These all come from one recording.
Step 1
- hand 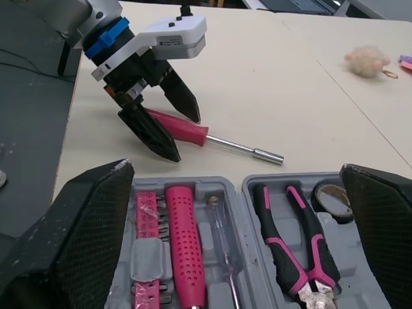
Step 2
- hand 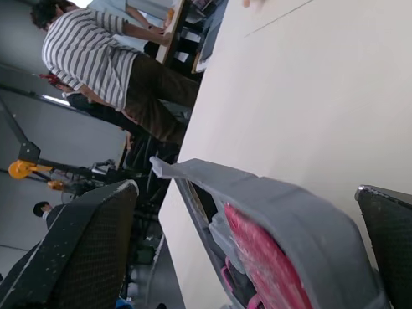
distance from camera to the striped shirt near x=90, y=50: 1663 mm
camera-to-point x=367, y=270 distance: 69 mm
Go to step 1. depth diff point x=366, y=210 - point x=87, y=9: -171 mm
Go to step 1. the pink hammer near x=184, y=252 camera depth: 223 mm
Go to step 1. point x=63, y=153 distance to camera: 308 mm
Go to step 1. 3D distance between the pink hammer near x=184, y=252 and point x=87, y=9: 212 mm
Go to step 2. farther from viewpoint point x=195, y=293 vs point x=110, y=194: point x=195, y=293
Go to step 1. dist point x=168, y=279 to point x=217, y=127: 195 mm
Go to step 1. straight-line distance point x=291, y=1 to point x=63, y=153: 994 mm
